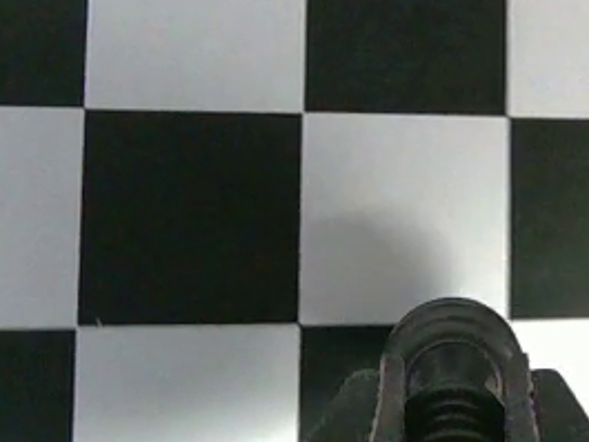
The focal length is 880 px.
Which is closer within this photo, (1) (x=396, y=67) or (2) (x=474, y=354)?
(2) (x=474, y=354)

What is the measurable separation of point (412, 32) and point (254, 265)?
4.2cm

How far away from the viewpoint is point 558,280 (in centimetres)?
13.2

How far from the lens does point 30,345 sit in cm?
13.5

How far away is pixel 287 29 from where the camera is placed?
0.132 m

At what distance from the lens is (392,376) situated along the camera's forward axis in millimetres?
90

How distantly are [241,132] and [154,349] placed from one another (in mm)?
34

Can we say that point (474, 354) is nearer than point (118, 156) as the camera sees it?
Yes

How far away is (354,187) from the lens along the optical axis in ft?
0.435

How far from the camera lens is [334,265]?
0.437ft

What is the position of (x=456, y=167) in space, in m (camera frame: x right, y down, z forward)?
(0.025, -0.008, 0.132)

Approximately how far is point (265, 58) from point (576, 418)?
0.075 m

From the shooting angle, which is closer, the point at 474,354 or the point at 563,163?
the point at 474,354

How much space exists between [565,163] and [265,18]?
5.1 cm

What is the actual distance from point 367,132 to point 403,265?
21mm

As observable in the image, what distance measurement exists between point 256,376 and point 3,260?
0.040m

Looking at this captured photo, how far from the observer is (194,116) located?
0.133m

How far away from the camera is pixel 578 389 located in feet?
0.437

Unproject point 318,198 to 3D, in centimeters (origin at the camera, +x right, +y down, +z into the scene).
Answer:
(0.4, -0.3, 13.3)

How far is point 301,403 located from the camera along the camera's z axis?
0.441 ft

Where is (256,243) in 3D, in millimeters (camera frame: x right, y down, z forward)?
(-5, 3, 133)
